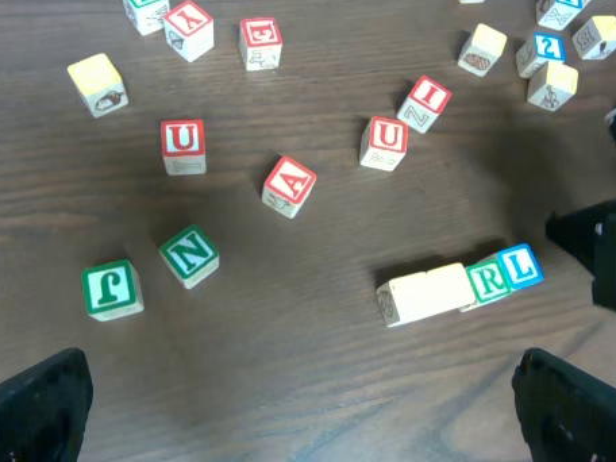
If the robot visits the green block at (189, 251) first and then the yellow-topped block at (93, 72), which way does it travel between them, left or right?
left

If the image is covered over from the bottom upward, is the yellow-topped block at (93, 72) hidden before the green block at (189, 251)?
no

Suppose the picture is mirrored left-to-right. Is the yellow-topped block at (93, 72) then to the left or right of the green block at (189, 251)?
right

